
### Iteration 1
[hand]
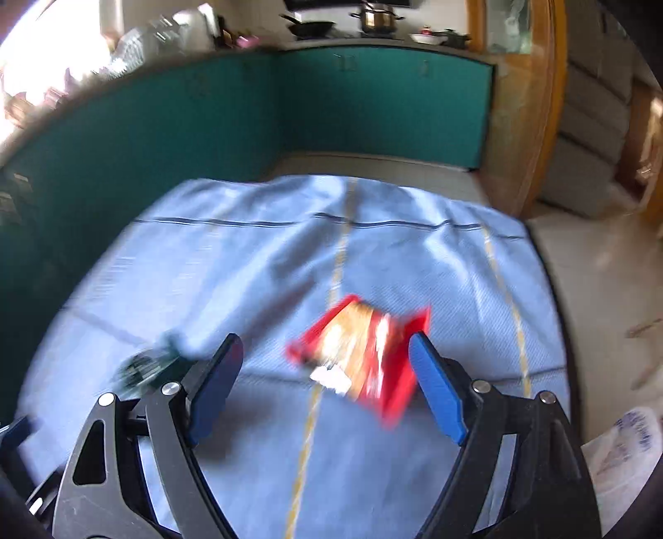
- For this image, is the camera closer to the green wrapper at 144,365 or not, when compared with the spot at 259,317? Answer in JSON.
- {"estimate": true}

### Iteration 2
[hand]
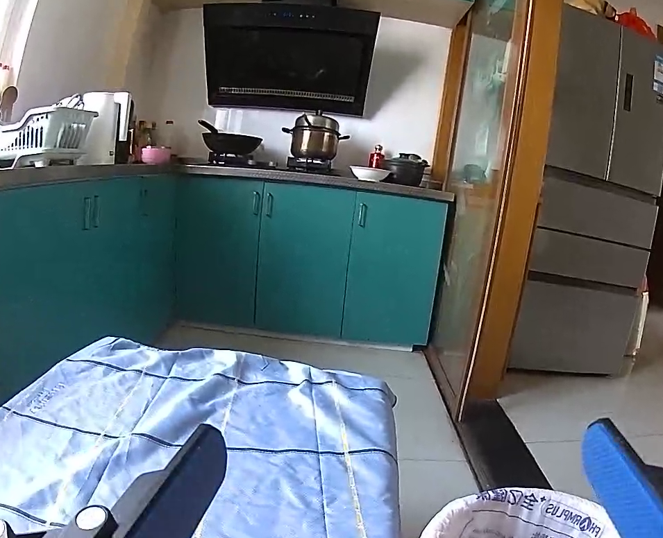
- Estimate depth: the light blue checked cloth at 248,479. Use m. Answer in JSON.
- {"estimate_m": 0.419}
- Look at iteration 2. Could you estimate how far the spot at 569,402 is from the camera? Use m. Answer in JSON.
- {"estimate_m": 1.613}
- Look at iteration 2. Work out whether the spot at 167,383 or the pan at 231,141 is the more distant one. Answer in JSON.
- {"estimate": "pan at 231,141"}
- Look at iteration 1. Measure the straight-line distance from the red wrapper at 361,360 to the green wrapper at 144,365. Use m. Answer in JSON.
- {"estimate_m": 0.131}
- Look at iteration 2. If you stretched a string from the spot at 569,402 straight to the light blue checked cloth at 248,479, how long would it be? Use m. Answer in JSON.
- {"estimate_m": 1.689}
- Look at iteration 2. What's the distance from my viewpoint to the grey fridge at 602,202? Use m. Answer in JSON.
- {"estimate_m": 1.674}
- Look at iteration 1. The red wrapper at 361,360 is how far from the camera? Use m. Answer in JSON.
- {"estimate_m": 0.137}
